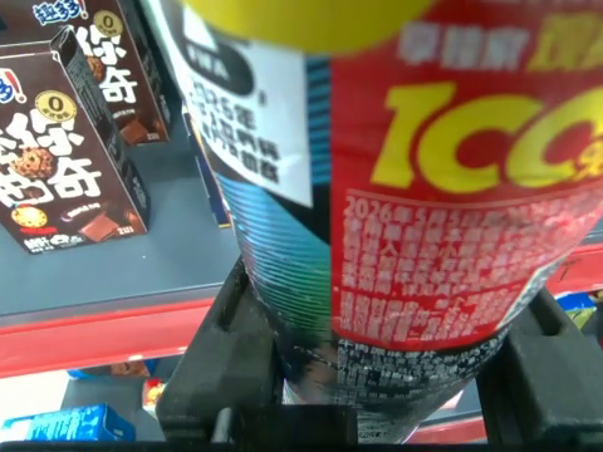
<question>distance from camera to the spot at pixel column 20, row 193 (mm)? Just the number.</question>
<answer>296</answer>
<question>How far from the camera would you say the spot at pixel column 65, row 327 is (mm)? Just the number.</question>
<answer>299</answer>
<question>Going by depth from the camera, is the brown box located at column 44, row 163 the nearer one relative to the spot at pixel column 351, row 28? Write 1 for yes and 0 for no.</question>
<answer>0</answer>
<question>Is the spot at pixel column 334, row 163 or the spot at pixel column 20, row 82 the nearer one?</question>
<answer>spot at pixel column 334, row 163</answer>
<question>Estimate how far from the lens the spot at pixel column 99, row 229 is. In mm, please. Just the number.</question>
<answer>329</answer>
